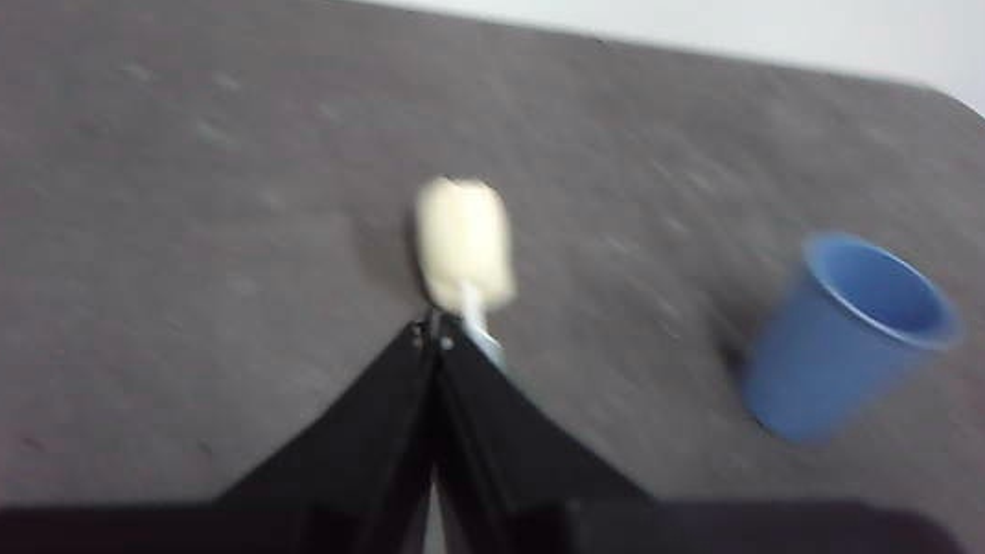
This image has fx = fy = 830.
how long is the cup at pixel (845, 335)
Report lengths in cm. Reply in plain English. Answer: From one end to the other, the cup at pixel (845, 335) is roughly 12.2 cm.
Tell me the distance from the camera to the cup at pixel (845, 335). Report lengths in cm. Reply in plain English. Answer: The cup at pixel (845, 335) sits 43.4 cm from the camera.
